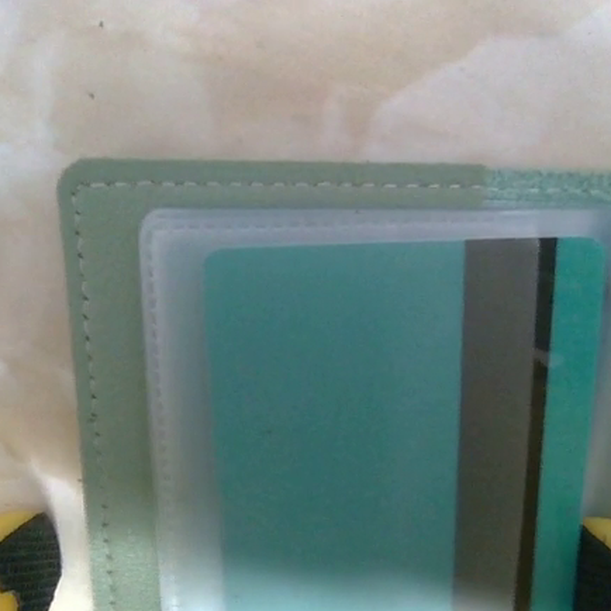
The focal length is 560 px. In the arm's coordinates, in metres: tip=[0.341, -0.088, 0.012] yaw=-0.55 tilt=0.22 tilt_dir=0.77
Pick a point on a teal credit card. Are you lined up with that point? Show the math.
Teal credit card: pixel (341, 449)
Where the gripper would land: (308, 543)
Offset right in the picture ≈ 0.004 m
Offset up in the picture ≈ 0.022 m
Picture right, in the arm's axes = (cos(yaw), sin(yaw)) = (cos(-0.55), sin(-0.55)) = (0.853, -0.523)
Picture up, in the arm's axes = (-sin(yaw), cos(yaw)) = (0.523, 0.853)
Move = offset right × picture right + offset up × picture up = 0.004 × (0.853, -0.523) + 0.022 × (0.523, 0.853) = (0.015, 0.017) m
Target = tip + move = (0.341, -0.088) + (0.015, 0.017) = (0.356, -0.071) m
Distance to move = √(0.015² + 0.017²) = 0.023 m
Lined up (within 0.02 m)? 0.023 ≥ 0.02, so no
